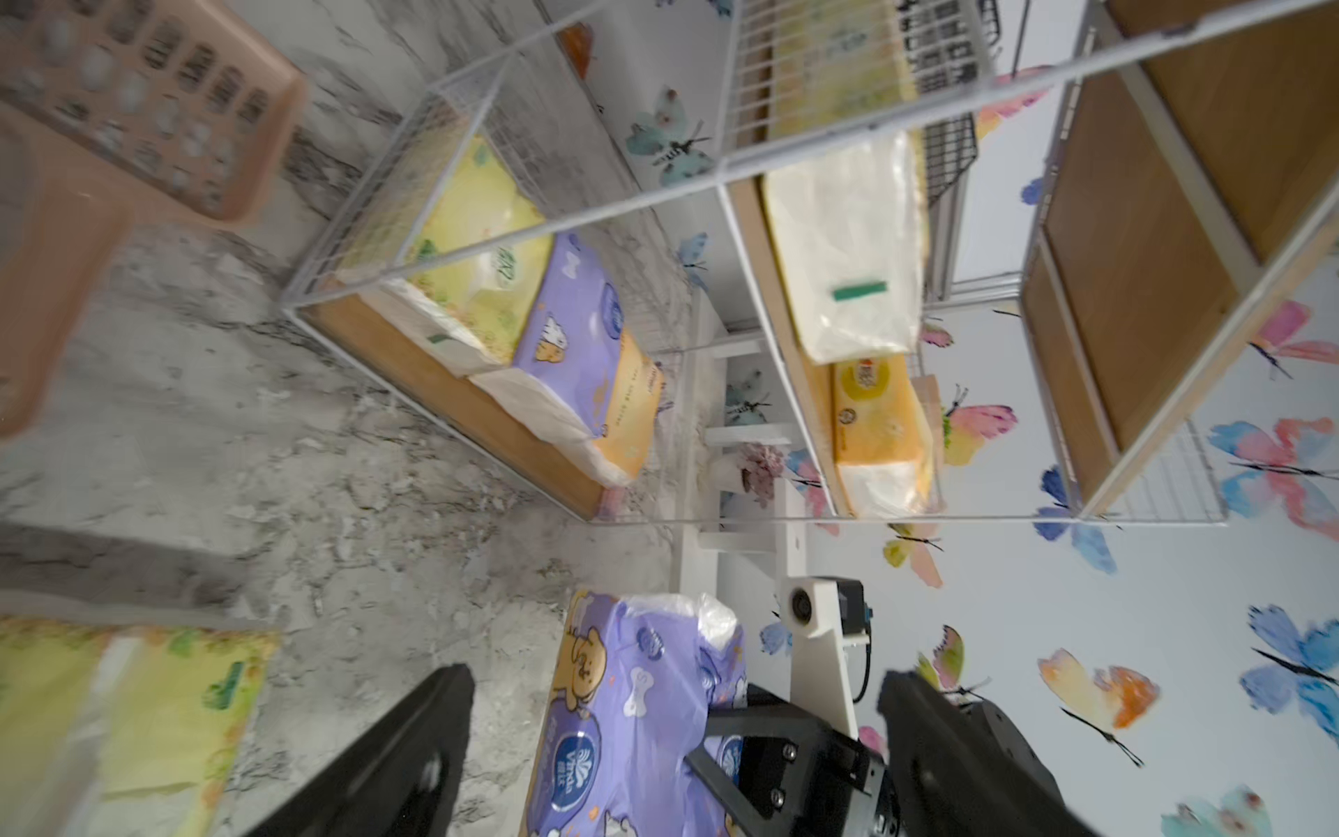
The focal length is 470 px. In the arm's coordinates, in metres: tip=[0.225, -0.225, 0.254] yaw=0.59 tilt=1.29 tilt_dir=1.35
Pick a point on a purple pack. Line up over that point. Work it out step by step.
Purple pack: at (555, 385)
Going straight down, the gripper lands at: (163, 639)
Gap right in the picture ≈ 0.163 m
Gap up in the picture ≈ 0.135 m
Picture right, in the arm's axes = (cos(yaw), sin(yaw)) = (cos(0.59), sin(0.59)) = (0.831, 0.556)
Picture up, in the arm's axes = (-sin(yaw), cos(yaw)) = (-0.556, 0.831)
Move = gap right · picture right + gap up · picture up = 0.163 · (0.831, 0.556) + 0.135 · (-0.556, 0.831) = (0.060, 0.203) m
Target = tip + move = (0.225, -0.225) + (0.060, 0.203) = (0.285, -0.022) m
Distance to move = √(0.060² + 0.203²) = 0.212 m
Lined up before the move (within 0.02 m)? 0.212 ≥ 0.02, so no
